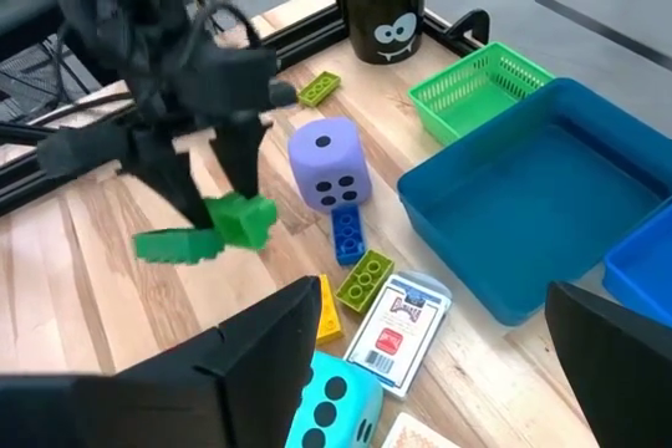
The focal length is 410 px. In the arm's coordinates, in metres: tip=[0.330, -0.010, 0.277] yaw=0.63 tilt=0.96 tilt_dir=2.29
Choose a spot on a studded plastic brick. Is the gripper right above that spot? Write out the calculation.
Studded plastic brick: at (361, 286)
Going straight down, the gripper lands at: (451, 433)
Offset right in the picture ≈ -0.081 m
Offset up in the picture ≈ 0.133 m
Picture right, in the arm's axes = (cos(yaw), sin(yaw)) = (cos(0.63), sin(0.63)) = (0.808, 0.589)
Picture up, in the arm's axes = (-sin(yaw), cos(yaw)) = (-0.589, 0.808)
Move = offset right × picture right + offset up × picture up = -0.081 × (0.808, 0.589) + 0.133 × (-0.589, 0.808) = (-0.144, 0.060) m
Goal = tip + move = (0.330, -0.010) + (-0.144, 0.060) = (0.186, 0.050) m
Distance to move = √((-0.144)² + 0.060²) = 0.156 m
Lined up (within 0.02 m)? 0.156 ≥ 0.02, so no
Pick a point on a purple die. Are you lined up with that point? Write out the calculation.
Purple die: at (325, 148)
Going straight down, the gripper lands at: (451, 433)
Offset right in the picture ≈ -0.113 m
Offset up in the picture ≈ 0.263 m
Picture right, in the arm's axes = (cos(yaw), sin(yaw)) = (cos(0.63), sin(0.63)) = (0.808, 0.589)
Picture up, in the arm's axes = (-sin(yaw), cos(yaw)) = (-0.589, 0.808)
Move = offset right × picture right + offset up × picture up = -0.113 × (0.808, 0.589) + 0.263 × (-0.589, 0.808) = (-0.246, 0.146) m
Goal = tip + move = (0.330, -0.010) + (-0.246, 0.146) = (0.084, 0.136) m
Distance to move = √((-0.246)² + 0.146²) = 0.286 m
Lined up (within 0.02 m)? 0.286 ≥ 0.02, so no
